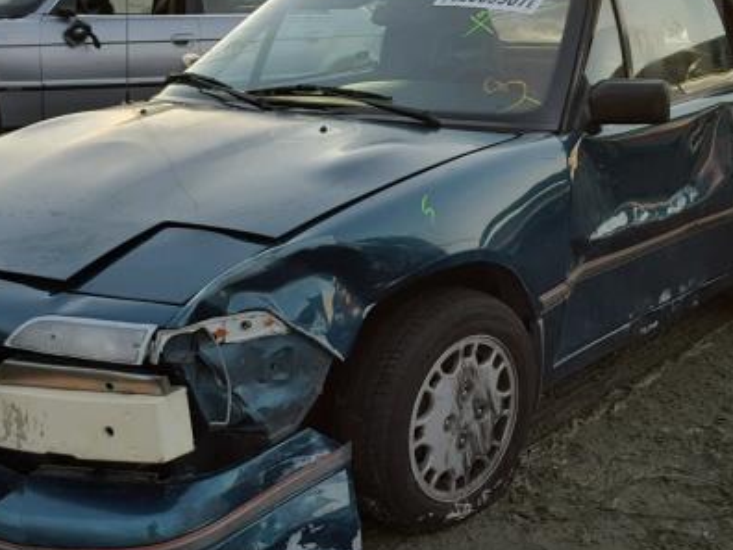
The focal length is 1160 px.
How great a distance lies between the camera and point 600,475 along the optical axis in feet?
11.8

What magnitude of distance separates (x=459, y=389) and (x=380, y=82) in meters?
1.10

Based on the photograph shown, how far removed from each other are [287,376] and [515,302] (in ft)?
3.08

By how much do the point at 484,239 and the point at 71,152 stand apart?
3.95ft

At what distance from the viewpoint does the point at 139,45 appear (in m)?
7.82

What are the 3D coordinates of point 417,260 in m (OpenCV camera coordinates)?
(0.13, -0.04, 2.89)

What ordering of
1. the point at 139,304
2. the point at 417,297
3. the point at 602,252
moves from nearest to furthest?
the point at 139,304
the point at 417,297
the point at 602,252

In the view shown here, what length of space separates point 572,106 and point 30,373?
1836 mm

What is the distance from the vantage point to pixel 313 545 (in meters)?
2.67

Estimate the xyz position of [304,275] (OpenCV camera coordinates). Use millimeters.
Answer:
(-143, 0, 2659)

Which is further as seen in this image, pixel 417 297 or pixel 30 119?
pixel 30 119

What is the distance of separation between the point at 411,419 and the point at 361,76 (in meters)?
1.29

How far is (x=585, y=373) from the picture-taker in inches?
174

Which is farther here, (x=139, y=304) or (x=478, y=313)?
(x=478, y=313)

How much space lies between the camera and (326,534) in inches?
106

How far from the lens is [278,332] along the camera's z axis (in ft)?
8.48

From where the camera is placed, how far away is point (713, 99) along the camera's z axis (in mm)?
4188

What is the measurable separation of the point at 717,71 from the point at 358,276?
7.31 feet

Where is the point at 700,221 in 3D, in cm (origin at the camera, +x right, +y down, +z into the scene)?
(116, -19, 410)

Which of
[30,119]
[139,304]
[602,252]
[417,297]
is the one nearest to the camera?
[139,304]

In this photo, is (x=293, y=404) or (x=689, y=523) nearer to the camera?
(x=293, y=404)

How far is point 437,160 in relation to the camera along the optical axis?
3147 mm

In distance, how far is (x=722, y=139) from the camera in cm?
420
